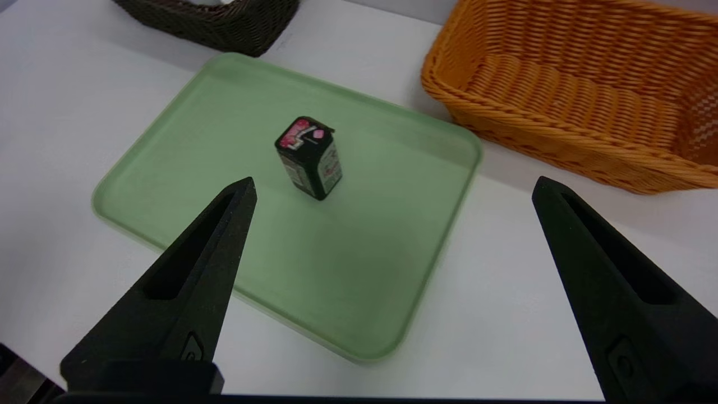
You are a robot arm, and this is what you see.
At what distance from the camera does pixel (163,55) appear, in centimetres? 52.3
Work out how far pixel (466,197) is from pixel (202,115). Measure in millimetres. 341
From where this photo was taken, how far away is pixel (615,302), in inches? 3.0
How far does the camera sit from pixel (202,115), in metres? 0.462
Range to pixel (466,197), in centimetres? 38.3
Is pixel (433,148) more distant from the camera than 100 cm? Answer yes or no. no
